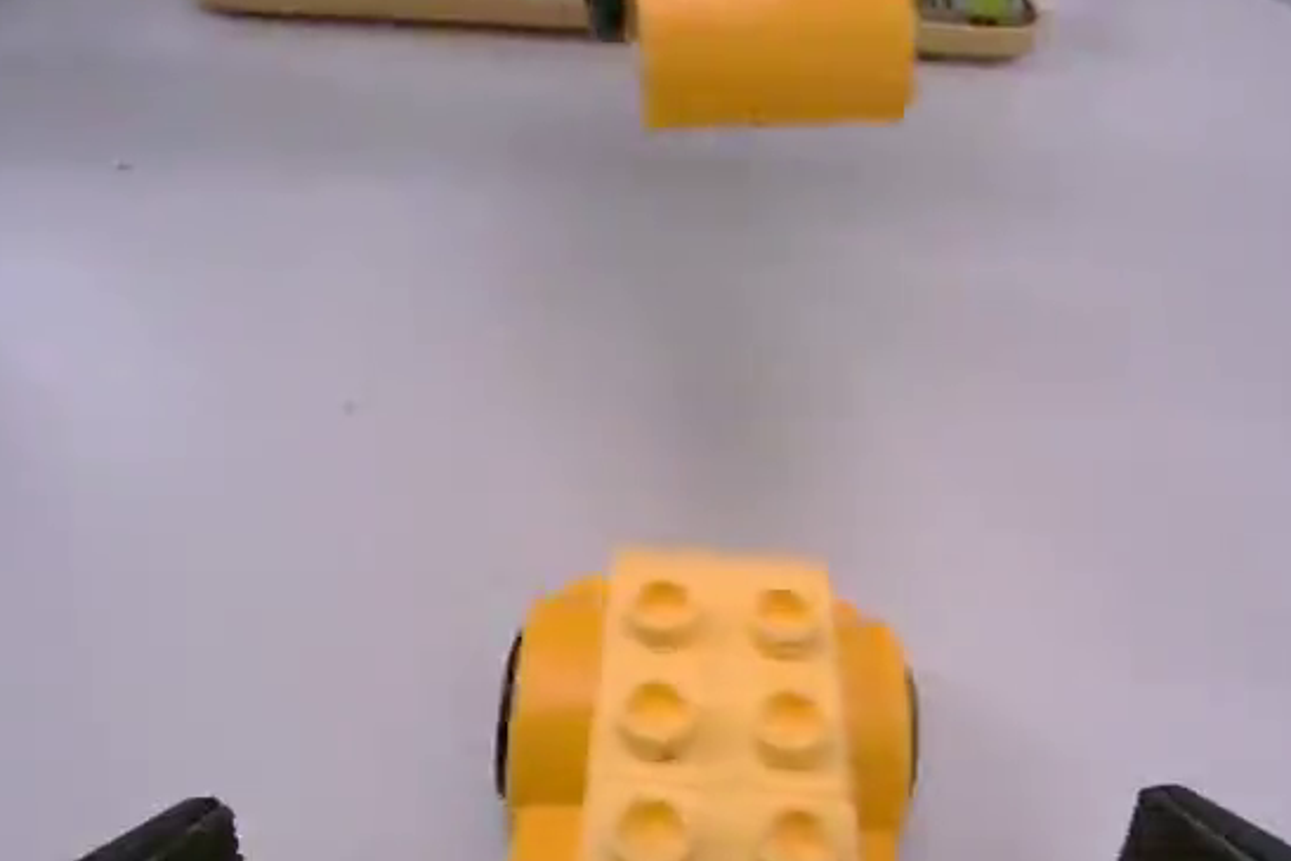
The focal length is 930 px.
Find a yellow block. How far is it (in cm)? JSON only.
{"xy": [763, 24], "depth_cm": 10.7}
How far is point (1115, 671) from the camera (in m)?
0.177
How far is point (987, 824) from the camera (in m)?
0.152
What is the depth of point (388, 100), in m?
0.339
